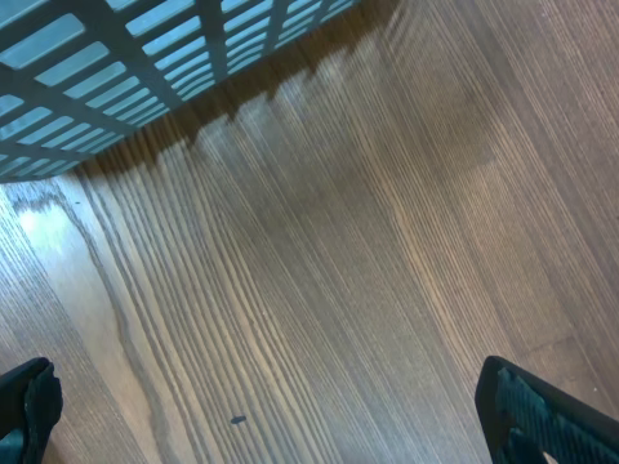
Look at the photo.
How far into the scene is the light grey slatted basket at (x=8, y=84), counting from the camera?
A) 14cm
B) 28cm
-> A)
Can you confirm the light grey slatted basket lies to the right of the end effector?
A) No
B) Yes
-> A)
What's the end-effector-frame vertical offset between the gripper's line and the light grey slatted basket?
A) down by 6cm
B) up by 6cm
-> B)
